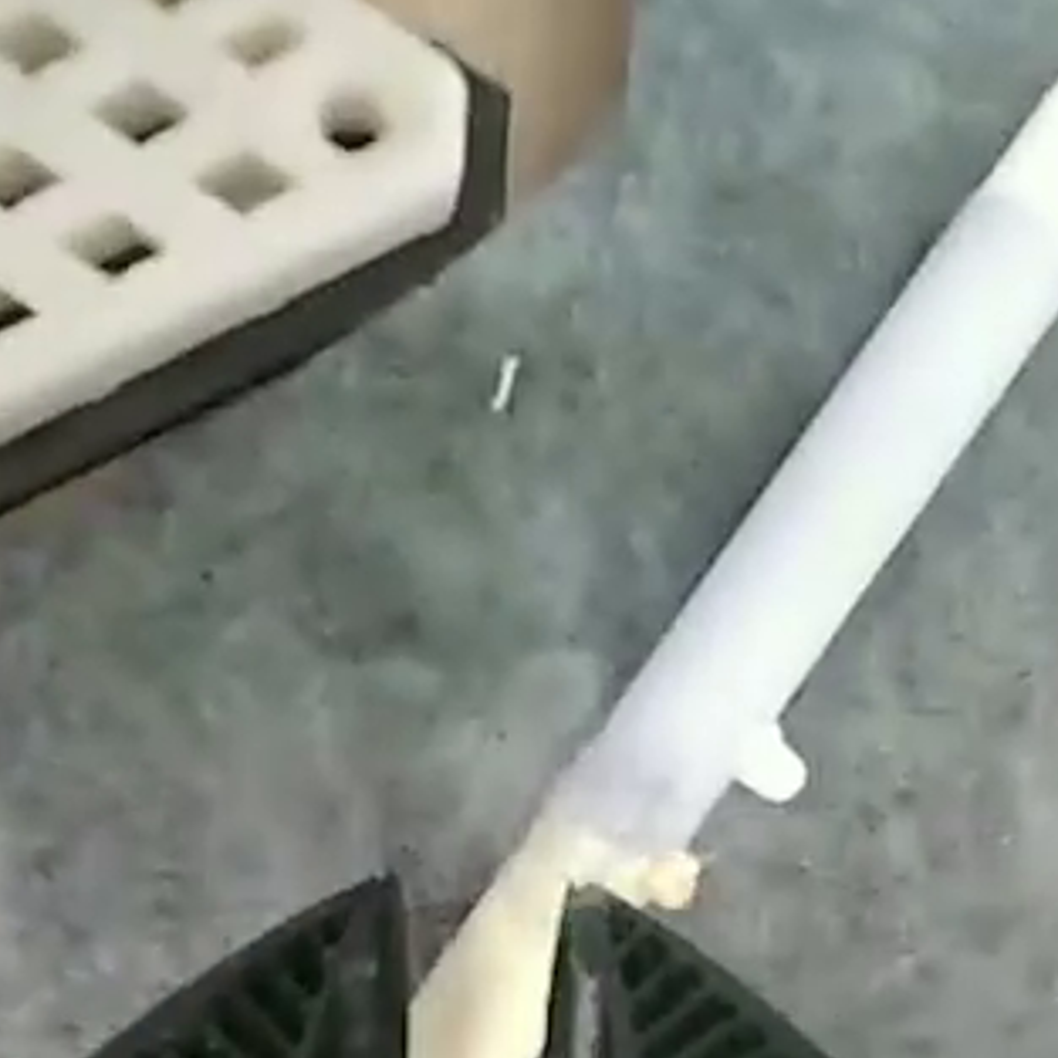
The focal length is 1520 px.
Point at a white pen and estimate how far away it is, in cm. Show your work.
Location: (883, 458)
Edge pixels: (639, 674), (800, 787)
Size in the image = sqrt((800 - 639)**2 + (787 - 674)**2) = 197 px
Real size ~ 1.8 cm
Depth = focal length * real size / size in the image = 1520 * 1.8 / 197 = 13.9 cm
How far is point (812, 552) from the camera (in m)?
0.134
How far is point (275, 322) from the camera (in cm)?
12.6
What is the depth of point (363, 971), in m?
0.123
